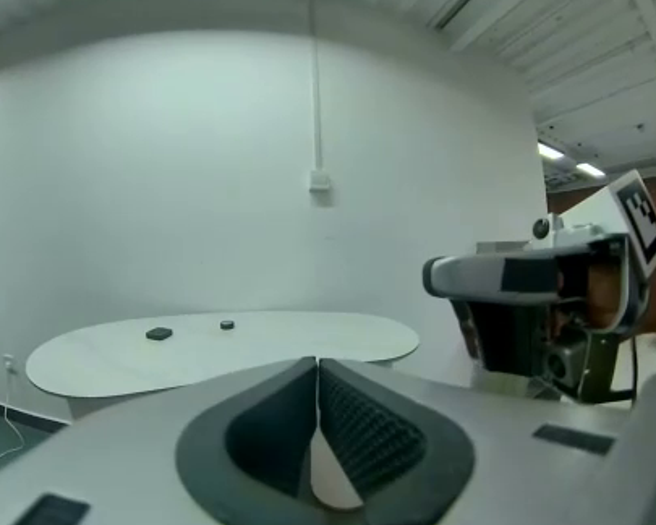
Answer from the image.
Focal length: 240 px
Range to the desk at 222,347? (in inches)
26.9

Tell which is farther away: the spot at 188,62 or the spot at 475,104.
spot at 475,104

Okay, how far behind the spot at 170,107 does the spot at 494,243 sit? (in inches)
16.4

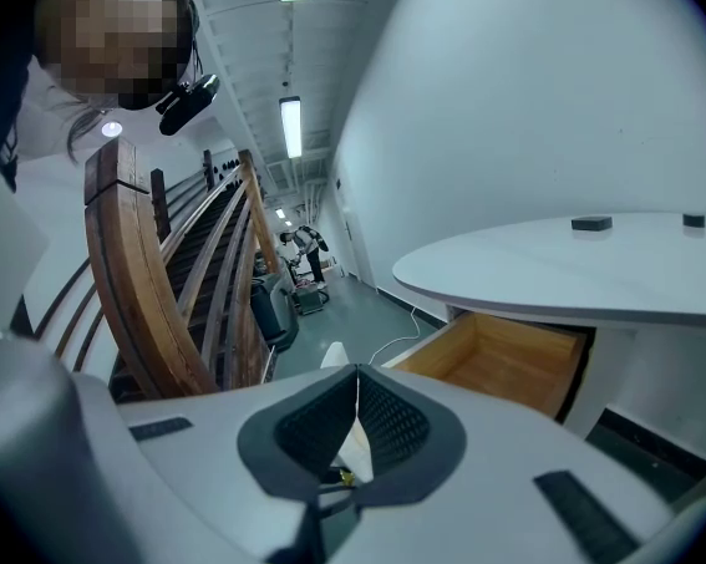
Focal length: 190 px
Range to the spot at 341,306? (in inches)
105.2

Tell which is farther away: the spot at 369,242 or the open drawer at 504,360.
spot at 369,242

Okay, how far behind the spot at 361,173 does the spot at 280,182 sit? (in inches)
66.2

